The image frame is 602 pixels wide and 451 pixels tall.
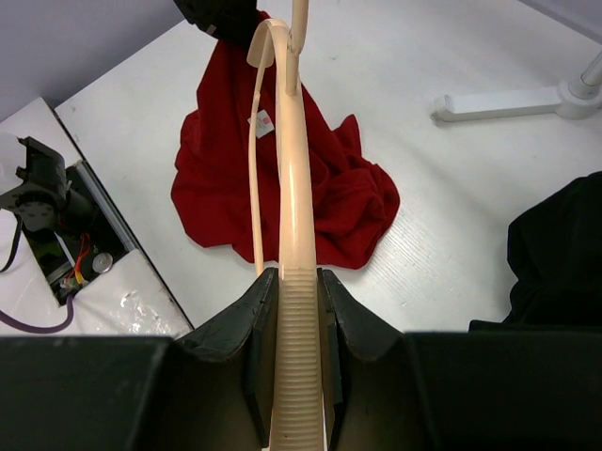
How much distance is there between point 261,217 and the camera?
0.470 meters

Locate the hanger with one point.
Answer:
(293,188)

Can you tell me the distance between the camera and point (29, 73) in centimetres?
62.7

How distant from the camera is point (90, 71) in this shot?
2.256ft

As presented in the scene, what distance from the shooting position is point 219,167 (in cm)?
47.7

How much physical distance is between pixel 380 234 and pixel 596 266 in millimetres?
226

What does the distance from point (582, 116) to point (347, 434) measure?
592 millimetres

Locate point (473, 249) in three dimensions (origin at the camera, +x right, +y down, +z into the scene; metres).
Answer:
(0.215, 0.031, 0.450)

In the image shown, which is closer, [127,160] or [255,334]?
[255,334]

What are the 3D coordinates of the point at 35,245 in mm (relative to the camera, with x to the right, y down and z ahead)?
(-391, 32, 545)

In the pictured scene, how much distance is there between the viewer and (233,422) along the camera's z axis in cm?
6.0

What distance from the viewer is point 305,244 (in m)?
0.137

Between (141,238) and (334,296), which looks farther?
(141,238)

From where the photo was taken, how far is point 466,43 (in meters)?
0.574

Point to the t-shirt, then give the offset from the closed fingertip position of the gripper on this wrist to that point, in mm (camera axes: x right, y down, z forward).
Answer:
(339, 197), offset (49, -52, 296)

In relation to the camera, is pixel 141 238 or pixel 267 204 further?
pixel 141 238

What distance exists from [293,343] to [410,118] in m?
0.489

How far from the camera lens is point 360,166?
19.25 inches

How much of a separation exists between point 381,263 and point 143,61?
55.6 cm
